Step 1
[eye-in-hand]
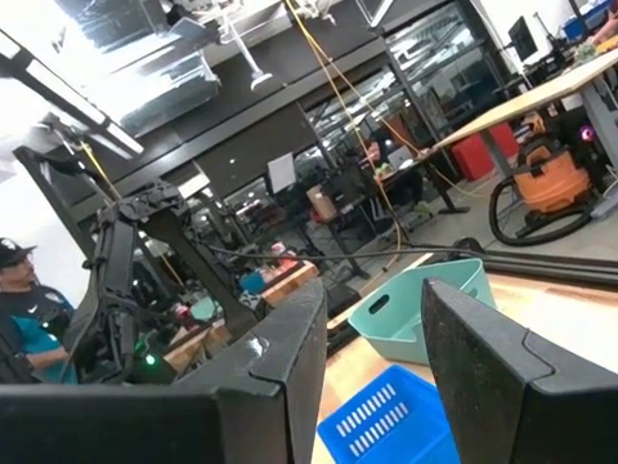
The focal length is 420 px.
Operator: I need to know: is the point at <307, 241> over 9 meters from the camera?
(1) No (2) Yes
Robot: (1) No
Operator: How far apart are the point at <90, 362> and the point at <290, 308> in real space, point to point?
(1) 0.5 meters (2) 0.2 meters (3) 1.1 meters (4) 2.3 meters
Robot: (1) 0.5 meters
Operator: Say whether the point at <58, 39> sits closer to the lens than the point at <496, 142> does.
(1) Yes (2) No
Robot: (1) Yes
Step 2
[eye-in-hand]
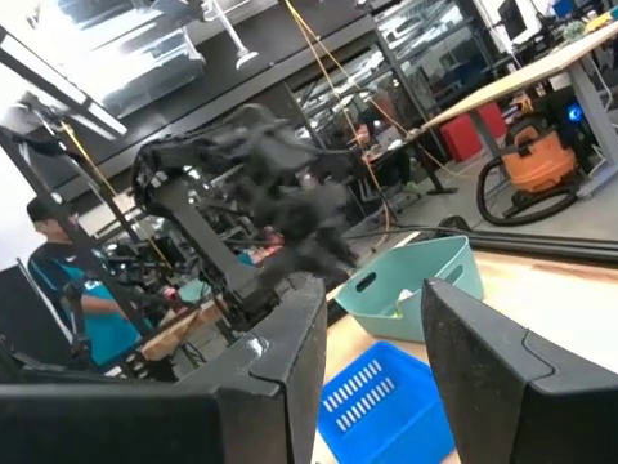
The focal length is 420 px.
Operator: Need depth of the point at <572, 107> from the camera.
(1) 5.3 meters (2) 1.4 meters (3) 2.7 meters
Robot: (3) 2.7 meters
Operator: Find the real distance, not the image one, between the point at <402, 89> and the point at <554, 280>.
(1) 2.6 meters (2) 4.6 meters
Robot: (2) 4.6 meters
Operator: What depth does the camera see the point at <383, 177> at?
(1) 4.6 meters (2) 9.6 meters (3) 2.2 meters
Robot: (1) 4.6 meters
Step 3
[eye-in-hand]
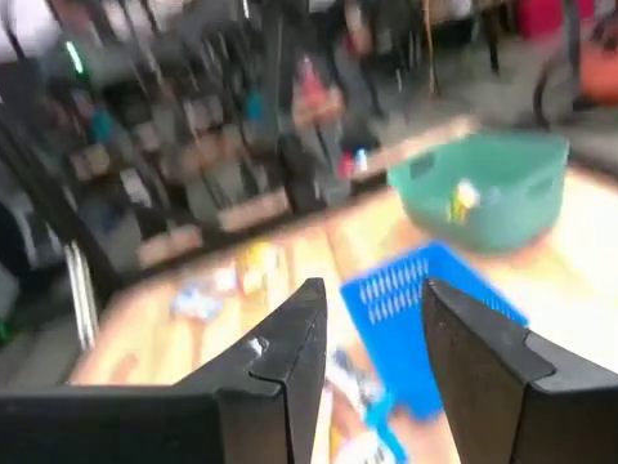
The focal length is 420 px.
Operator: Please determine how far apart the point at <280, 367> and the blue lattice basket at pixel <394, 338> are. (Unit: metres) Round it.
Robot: 0.4 meters
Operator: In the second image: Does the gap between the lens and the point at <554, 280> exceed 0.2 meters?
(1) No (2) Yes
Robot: (2) Yes
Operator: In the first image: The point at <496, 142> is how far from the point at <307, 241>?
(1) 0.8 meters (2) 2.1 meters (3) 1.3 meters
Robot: (2) 2.1 meters
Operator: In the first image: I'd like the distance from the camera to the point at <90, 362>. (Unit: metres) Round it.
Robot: 0.5 meters
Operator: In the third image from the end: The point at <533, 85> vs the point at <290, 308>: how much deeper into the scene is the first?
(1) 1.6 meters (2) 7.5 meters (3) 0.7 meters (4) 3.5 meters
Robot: (4) 3.5 meters
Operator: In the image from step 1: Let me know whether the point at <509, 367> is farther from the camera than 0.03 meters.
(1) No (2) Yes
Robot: (2) Yes
